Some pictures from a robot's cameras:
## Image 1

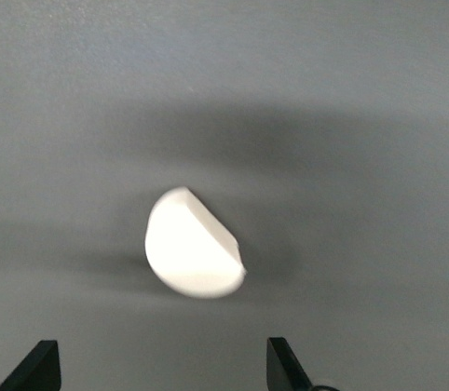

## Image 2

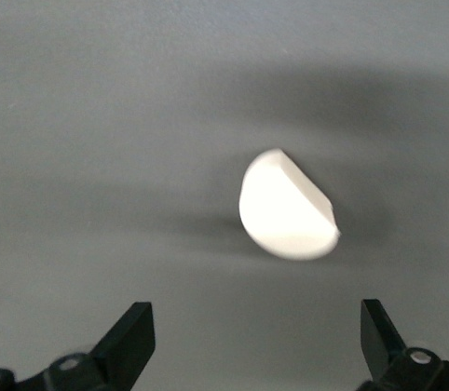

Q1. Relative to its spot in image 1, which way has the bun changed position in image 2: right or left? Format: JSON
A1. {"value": "right"}

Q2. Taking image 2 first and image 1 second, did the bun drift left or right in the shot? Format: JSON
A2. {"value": "left"}

